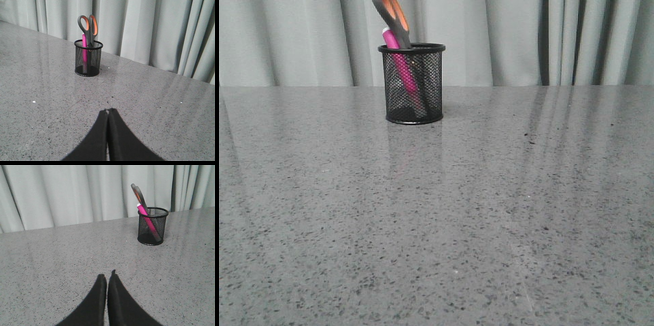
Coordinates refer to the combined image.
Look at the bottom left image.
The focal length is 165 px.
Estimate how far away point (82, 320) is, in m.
0.063
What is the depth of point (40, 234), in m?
0.590
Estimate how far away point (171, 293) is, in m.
0.339
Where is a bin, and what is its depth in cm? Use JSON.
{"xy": [152, 225], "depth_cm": 48.0}
